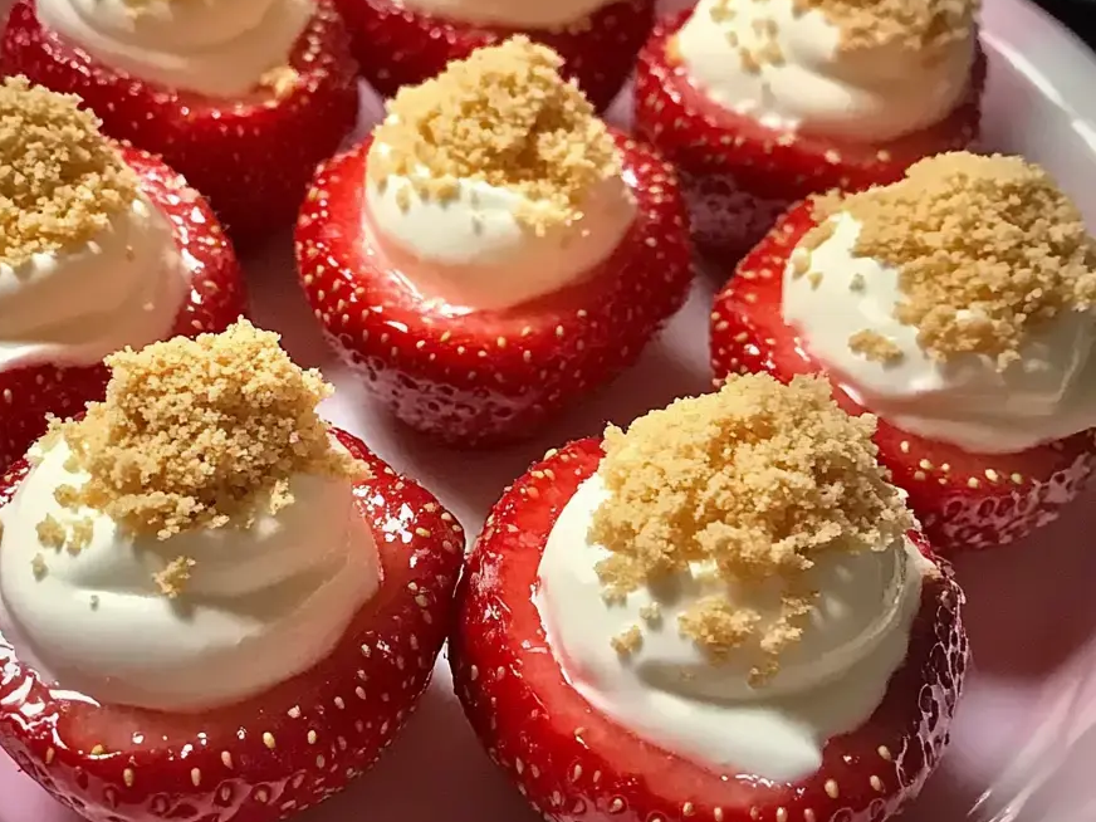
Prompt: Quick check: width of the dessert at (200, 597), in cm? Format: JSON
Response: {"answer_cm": 3.8}

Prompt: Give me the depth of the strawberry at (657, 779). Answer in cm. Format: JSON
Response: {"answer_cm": 18.9}

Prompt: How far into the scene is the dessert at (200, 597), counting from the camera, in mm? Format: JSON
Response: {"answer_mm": 189}

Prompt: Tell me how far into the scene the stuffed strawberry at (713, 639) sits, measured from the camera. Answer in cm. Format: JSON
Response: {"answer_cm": 18.7}

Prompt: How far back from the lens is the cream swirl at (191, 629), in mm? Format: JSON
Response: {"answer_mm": 188}

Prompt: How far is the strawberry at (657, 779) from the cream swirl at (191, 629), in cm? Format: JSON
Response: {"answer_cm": 4.0}

